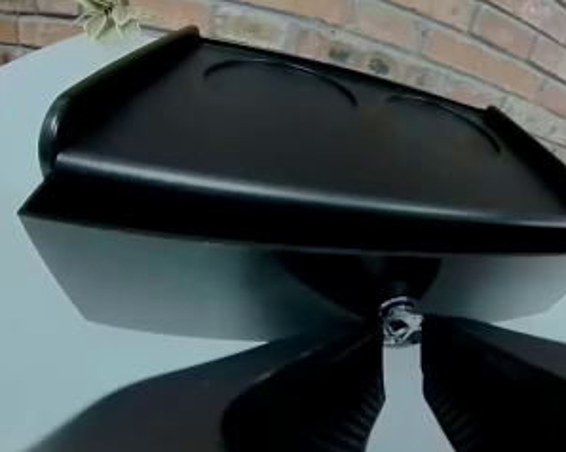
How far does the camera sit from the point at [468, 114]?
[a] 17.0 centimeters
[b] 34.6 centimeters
a

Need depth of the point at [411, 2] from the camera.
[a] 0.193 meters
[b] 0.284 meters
b

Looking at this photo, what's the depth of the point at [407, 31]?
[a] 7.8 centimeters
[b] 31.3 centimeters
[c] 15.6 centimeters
b

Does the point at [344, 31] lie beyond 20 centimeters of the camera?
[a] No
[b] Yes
b

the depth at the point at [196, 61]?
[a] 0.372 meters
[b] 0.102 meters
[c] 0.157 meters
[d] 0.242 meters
c

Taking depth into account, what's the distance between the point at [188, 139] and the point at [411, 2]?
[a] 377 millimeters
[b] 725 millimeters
a

